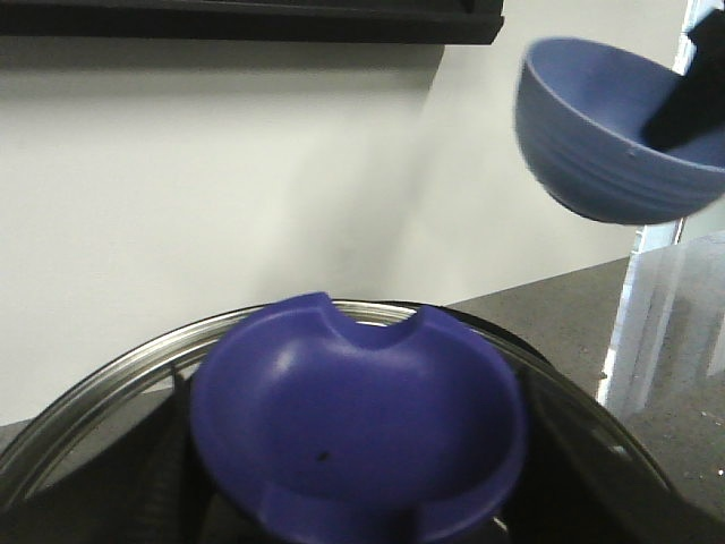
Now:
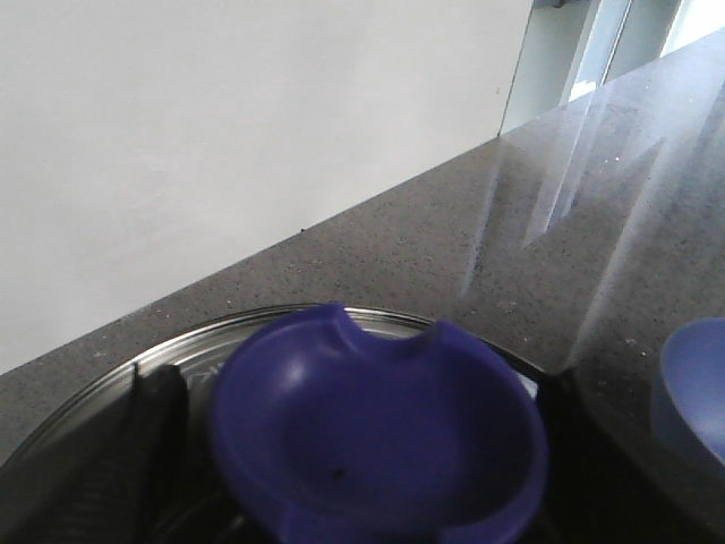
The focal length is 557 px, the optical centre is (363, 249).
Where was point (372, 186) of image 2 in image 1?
[502, 282]
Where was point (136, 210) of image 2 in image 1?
[333, 275]
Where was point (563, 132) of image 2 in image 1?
[700, 256]
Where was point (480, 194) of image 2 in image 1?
[600, 298]
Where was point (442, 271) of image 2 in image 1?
[550, 348]
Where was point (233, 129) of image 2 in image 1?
[398, 230]
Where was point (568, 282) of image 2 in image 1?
[664, 369]
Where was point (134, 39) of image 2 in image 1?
[346, 174]
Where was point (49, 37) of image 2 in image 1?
[304, 174]
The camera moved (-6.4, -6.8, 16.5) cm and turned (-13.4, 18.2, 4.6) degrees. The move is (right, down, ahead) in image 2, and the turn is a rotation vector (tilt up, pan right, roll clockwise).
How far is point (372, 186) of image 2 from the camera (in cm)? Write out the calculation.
Match in image 1: (502, 282)
Lens distortion: small
With the camera's turn undone = (502, 282) rotated by (13.4, -18.2, -4.6) degrees = (319, 147)
Parallax in x = 319 - 372 = -53 px
Pixels from centre = 319 - 363 = -44 px
Depth = (focal length · move right - pixels from centre · move ahead) / parallax = (557 · (-6.4) - (-44) · 16.5) / (-53) = (-3564.8 - (-726)) / (-53) = -2838.8 / (-53) = 53.6 cm
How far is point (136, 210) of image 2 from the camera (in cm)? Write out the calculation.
Match in image 1: (333, 275)
Lens distortion: small
With the camera's turn undone = (333, 275) rotated by (13.4, -18.2, -4.6) degrees = (140, 150)
Parallax in y = 150 - 210 = -60 px
Pixels from centre = 150 - 249 = -99 px
Depth = (focal length · move down - pixels from centre · move ahead) / parallax = (557 · (-6.8) - (-99) · 16.5) / (-60) = (-3787.6 - (-1633.5)) / (-60) = -2154.1 / (-60) = 35.9 cm
